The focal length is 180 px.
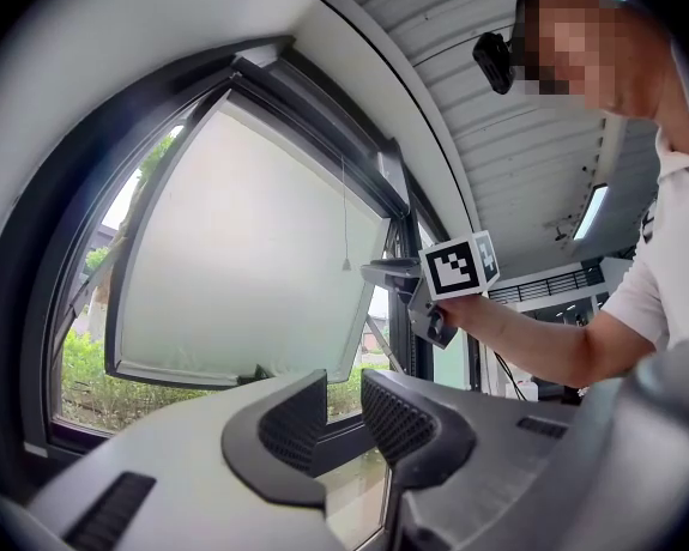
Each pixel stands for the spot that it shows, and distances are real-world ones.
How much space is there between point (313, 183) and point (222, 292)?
1.492 ft

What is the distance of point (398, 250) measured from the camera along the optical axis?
0.771 metres

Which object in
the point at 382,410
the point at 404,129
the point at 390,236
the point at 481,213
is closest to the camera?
the point at 382,410

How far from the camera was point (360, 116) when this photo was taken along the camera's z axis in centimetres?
96.2

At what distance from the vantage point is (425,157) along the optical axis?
1220 mm

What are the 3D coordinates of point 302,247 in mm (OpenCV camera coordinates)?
(-137, -93, 582)

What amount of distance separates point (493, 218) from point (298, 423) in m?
2.993

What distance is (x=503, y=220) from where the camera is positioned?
2053mm

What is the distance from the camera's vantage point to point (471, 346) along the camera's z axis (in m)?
1.745

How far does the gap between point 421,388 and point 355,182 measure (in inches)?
27.99

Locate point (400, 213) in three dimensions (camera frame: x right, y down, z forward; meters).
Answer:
(0.259, -0.286, 0.796)

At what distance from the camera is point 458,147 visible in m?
1.307

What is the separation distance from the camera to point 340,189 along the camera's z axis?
0.667m

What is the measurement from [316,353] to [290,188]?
1.940 ft

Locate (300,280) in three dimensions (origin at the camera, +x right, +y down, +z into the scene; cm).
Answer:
(-14.6, 1.7, 58.6)

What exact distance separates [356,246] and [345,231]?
8.2cm

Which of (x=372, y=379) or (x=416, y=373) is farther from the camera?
(x=416, y=373)

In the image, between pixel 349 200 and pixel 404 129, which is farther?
pixel 404 129

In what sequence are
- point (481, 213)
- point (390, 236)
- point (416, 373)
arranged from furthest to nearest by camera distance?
1. point (481, 213)
2. point (390, 236)
3. point (416, 373)

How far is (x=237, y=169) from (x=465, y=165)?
6.510 ft

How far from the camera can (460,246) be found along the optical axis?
0.177 m

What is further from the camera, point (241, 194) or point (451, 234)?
point (451, 234)

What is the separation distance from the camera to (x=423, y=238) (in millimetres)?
1337
